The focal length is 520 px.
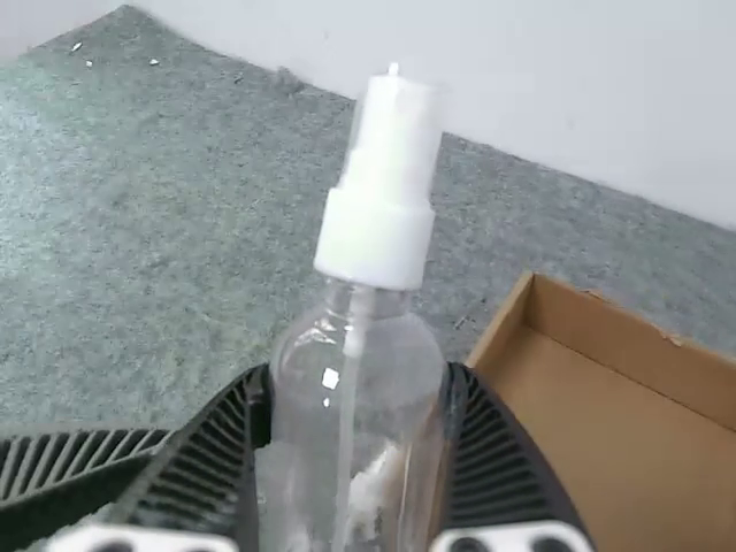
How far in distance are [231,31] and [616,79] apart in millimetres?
468

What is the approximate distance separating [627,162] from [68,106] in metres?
0.602

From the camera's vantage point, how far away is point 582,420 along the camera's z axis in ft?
1.208

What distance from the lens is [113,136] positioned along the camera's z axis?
0.543 metres

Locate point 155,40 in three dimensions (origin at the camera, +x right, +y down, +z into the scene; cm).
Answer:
(-28.3, -30.1, 66.3)

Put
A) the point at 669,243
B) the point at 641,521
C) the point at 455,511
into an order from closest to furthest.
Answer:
1. the point at 455,511
2. the point at 641,521
3. the point at 669,243

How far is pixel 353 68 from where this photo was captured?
614 millimetres

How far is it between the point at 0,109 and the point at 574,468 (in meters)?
0.674

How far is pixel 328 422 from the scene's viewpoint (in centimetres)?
11.8

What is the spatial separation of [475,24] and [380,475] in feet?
1.625

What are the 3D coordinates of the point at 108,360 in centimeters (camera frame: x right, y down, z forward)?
(-19.7, 6.1, 38.0)

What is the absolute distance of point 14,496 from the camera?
0.399 feet

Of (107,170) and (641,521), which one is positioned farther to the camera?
(107,170)

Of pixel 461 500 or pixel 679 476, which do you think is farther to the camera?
pixel 679 476

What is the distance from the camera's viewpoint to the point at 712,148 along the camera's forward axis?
0.480 metres

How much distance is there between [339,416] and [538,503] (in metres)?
0.048

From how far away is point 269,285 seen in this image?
438mm

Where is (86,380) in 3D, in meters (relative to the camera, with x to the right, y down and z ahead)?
(-0.208, 0.073, 0.371)

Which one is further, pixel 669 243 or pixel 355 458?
pixel 669 243

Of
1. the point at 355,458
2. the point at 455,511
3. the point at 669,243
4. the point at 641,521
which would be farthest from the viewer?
the point at 669,243

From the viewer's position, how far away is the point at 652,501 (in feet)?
1.103

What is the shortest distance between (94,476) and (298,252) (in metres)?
0.339

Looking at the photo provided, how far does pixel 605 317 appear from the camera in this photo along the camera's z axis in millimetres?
366
